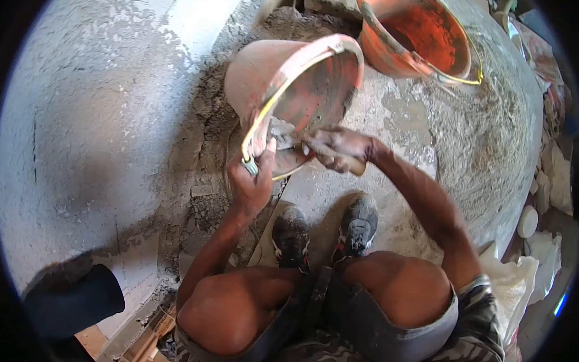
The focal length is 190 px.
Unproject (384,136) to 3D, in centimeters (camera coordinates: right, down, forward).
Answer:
(25.3, -11.7, 46.1)

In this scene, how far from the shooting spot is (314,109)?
18.05 inches

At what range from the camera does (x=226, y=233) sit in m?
0.287

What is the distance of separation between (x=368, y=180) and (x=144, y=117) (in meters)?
0.568

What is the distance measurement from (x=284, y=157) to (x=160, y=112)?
1.017ft

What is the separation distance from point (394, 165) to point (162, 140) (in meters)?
0.522

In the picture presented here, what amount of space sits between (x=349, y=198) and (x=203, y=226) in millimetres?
473

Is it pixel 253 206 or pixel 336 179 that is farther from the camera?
pixel 336 179

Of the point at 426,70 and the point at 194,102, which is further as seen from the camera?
the point at 194,102

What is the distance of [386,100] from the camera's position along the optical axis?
44.0 cm

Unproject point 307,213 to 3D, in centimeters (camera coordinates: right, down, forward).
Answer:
(4.9, 9.1, 53.6)

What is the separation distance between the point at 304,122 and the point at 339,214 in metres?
0.267

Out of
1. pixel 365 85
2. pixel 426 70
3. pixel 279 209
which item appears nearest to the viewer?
pixel 426 70

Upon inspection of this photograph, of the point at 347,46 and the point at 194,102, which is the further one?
the point at 194,102

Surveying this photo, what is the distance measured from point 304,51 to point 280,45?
105 millimetres

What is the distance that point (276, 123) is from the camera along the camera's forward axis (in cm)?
42.1

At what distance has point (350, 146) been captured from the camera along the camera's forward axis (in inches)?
12.97

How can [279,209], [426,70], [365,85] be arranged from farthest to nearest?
[279,209]
[365,85]
[426,70]

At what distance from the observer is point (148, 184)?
0.410 meters

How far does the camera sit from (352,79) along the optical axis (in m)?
0.376

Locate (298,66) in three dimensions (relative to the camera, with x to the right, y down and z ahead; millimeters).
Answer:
(10, -141, 209)

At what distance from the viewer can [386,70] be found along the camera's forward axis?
374mm

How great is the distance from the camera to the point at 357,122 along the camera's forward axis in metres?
0.459
